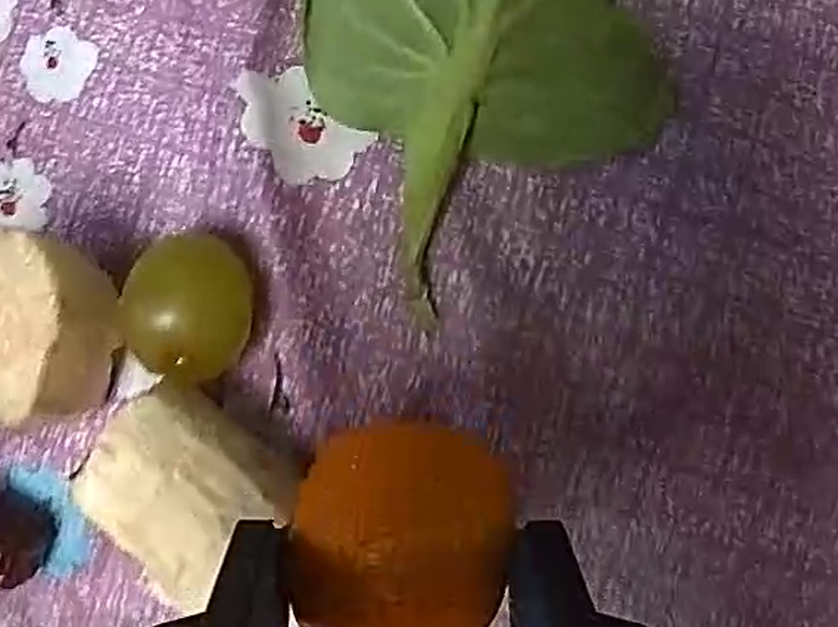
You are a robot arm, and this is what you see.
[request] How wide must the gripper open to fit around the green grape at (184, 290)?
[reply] The breadth of the green grape at (184, 290) is about 2.2 cm.
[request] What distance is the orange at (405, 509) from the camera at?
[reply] In this image, the depth of the orange at (405, 509) is roughly 11.5 cm.
